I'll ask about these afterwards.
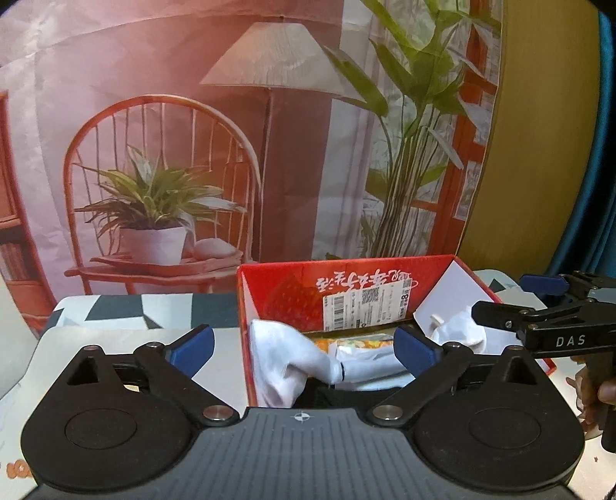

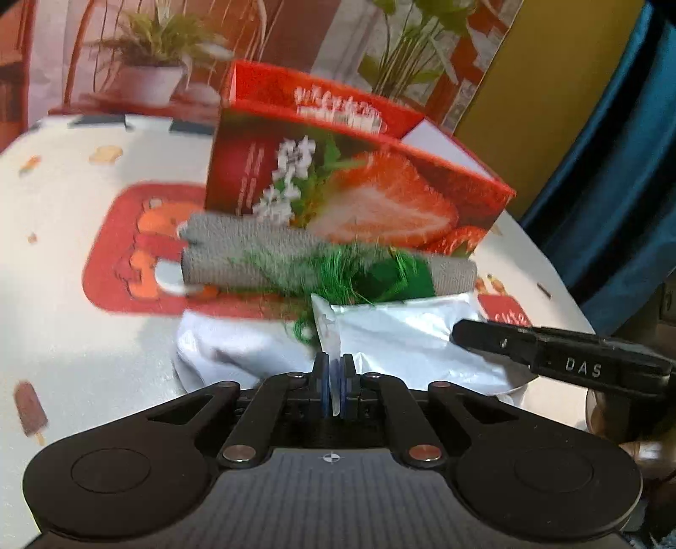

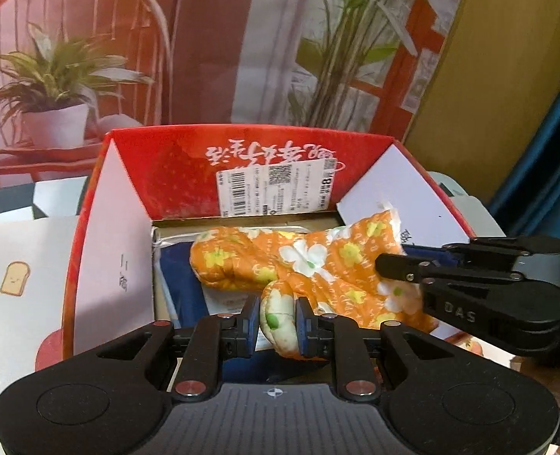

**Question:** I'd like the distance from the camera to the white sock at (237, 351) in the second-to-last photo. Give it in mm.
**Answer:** 163 millimeters.

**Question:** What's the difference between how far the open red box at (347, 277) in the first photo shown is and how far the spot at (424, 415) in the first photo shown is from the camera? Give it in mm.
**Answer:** 300 millimeters.

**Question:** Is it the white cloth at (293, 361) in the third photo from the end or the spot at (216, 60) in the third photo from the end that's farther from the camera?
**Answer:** The spot at (216, 60) in the third photo from the end.

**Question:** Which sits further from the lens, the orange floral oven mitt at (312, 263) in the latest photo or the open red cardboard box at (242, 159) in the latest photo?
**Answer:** The open red cardboard box.

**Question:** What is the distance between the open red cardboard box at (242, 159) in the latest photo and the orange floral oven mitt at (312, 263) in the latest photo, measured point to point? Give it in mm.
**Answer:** 123 millimeters.

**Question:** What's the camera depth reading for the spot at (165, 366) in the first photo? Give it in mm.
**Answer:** 78 millimeters.

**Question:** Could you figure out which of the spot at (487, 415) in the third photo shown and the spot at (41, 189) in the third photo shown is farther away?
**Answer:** The spot at (41, 189) in the third photo shown.

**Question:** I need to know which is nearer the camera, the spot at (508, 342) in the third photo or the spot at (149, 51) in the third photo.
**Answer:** The spot at (508, 342) in the third photo.

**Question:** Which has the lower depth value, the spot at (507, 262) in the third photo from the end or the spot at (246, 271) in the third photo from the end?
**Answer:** The spot at (246, 271) in the third photo from the end.

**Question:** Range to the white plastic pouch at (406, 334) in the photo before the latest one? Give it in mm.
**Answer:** 206 millimeters.

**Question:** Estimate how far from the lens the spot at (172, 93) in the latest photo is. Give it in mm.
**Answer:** 427 millimeters.

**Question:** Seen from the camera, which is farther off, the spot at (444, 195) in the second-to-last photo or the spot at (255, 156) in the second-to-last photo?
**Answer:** The spot at (444, 195) in the second-to-last photo.

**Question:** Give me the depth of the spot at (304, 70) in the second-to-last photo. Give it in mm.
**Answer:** 542 millimeters.

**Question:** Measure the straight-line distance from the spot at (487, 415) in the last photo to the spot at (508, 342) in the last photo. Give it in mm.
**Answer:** 81 millimeters.

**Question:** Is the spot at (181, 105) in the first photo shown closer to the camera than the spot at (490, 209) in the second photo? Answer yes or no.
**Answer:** No.

